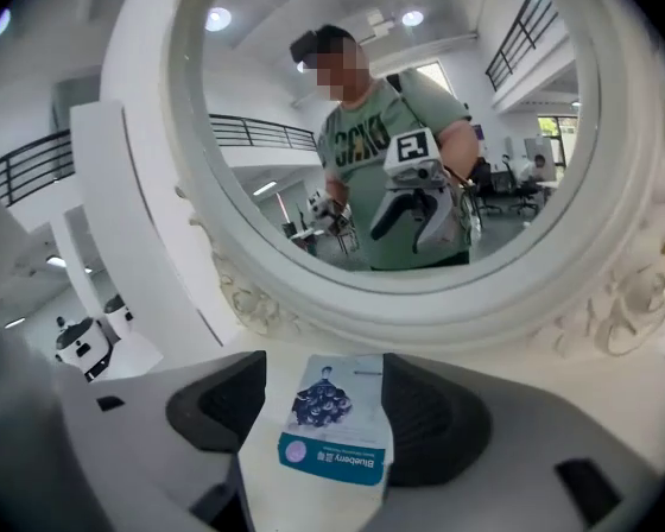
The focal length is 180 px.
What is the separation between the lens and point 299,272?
0.215m

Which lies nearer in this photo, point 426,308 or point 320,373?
point 426,308

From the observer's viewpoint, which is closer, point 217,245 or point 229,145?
point 217,245

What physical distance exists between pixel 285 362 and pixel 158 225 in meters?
0.733

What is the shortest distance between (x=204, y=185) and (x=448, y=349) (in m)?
0.348

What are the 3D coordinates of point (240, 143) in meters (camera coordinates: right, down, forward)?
(-2.016, -2.775, 3.244)

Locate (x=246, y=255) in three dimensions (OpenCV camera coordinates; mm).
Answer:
(-110, -13, 213)

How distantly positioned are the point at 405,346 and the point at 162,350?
88.5cm

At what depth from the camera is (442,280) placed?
0.163 metres

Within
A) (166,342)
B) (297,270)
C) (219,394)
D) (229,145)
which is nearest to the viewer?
(219,394)

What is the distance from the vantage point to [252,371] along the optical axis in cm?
7.2

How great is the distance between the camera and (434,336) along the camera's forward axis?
14.2 centimetres

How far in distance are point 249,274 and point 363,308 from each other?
0.513 feet

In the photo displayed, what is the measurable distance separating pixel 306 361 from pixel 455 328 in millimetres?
204

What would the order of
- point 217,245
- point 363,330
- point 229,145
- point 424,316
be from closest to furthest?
point 424,316
point 363,330
point 217,245
point 229,145

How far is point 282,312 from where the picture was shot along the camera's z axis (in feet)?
0.856

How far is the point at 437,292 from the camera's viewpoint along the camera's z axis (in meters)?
0.156

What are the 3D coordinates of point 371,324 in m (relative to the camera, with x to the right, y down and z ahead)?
(0.038, 0.058, 0.170)

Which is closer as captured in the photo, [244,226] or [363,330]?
[363,330]

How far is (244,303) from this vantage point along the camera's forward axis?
0.266 metres

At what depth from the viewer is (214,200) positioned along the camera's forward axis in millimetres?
209

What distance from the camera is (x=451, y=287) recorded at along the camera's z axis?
150mm

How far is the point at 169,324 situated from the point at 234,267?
25.25 inches
